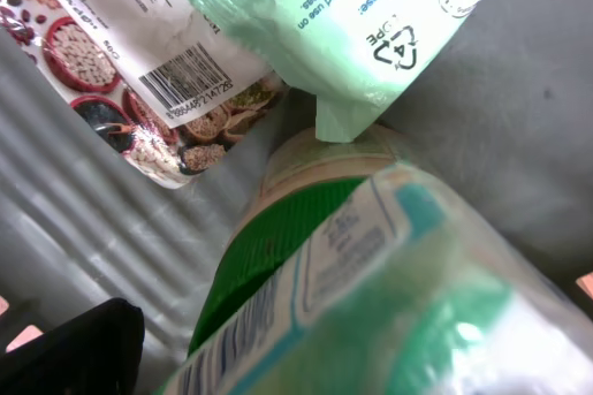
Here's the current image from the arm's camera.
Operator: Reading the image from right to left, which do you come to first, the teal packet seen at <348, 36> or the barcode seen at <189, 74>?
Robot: the teal packet
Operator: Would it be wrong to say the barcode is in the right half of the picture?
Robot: yes
